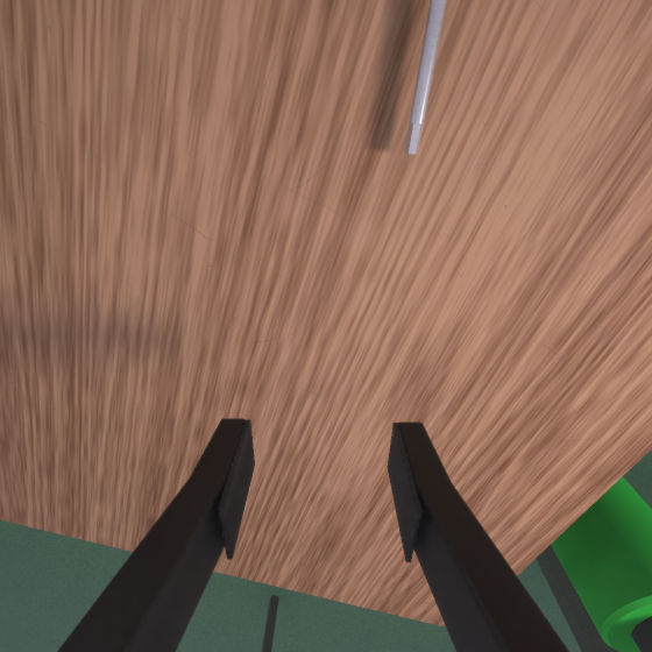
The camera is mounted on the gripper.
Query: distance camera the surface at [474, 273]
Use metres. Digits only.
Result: 0.157
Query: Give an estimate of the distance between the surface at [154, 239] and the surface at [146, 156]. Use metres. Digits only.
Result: 0.035
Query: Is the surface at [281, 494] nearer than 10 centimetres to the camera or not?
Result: no
